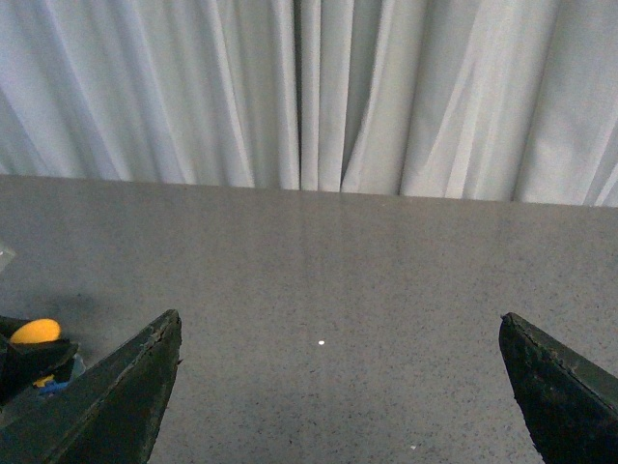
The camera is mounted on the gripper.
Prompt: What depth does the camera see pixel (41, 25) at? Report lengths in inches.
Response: 25.0

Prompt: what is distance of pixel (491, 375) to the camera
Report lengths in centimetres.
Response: 36.3

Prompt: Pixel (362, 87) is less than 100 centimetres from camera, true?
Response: Yes

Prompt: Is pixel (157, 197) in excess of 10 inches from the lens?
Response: Yes

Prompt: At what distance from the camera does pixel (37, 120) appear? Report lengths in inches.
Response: 28.8

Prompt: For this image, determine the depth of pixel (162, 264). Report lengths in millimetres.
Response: 530

